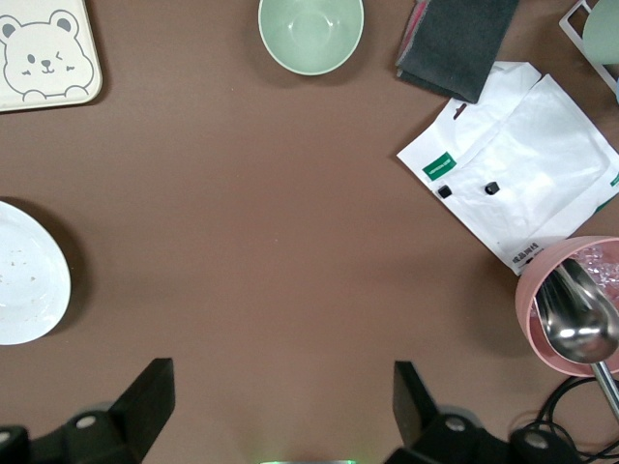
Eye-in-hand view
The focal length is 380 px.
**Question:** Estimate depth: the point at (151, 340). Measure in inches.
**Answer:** about 23.3 inches

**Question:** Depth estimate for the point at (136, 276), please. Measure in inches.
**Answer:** about 22.1 inches

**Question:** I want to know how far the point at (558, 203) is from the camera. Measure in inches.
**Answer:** about 20.3 inches

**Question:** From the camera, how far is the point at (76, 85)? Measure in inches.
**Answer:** about 19.0 inches

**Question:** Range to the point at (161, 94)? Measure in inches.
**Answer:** about 19.3 inches

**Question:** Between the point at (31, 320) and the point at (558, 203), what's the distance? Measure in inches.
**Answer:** about 30.9 inches

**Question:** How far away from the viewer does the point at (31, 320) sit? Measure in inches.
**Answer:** about 21.9 inches

